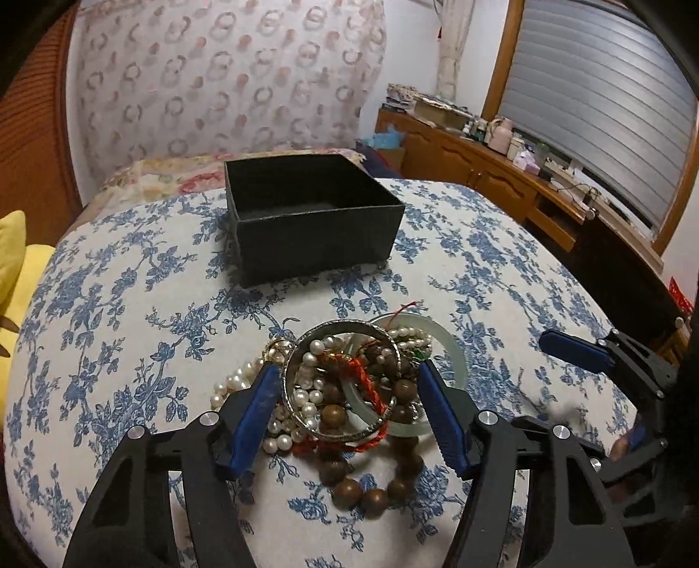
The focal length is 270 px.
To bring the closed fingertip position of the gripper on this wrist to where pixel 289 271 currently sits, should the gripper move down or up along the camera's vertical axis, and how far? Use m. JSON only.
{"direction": "up", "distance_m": 0.054}

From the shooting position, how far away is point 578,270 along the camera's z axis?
591 mm

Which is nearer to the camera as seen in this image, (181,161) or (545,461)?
(545,461)

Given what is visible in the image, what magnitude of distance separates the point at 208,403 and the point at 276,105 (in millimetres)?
2084

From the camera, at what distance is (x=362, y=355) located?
14.0 centimetres

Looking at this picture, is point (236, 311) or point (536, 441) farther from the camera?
point (236, 311)

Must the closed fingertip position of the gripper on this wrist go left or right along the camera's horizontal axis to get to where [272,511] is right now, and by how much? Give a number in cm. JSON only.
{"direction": "left", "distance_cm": 3.7}

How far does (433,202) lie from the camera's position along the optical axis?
362 mm

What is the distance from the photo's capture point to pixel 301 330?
6.85 inches

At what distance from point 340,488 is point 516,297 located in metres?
0.243

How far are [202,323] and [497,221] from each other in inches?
16.51

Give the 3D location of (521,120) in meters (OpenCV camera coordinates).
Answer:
(1.183, -1.210, 1.256)

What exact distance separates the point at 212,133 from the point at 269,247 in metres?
1.978

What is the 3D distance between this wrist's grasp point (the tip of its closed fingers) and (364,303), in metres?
0.077

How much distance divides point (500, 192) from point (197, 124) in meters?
1.996

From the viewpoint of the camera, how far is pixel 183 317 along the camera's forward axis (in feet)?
0.532

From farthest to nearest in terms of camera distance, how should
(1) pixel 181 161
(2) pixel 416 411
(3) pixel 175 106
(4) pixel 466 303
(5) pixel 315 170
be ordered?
(3) pixel 175 106 > (1) pixel 181 161 > (5) pixel 315 170 > (4) pixel 466 303 > (2) pixel 416 411

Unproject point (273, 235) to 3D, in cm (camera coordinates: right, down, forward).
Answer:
(-4.9, -4.0, 16.8)

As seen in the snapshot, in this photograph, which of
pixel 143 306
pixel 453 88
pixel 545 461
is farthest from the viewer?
pixel 453 88

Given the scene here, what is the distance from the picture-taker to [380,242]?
217mm

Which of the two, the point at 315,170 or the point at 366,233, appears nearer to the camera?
the point at 366,233

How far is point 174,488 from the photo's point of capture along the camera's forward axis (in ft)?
0.291

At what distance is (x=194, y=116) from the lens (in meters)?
1.322

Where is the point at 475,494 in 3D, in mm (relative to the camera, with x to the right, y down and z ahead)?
(30, 47, 46)

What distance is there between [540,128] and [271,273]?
1961mm

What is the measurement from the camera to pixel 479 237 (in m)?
0.314

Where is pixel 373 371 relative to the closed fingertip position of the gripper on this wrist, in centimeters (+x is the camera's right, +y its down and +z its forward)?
(1.4, 0.6, 1.2)
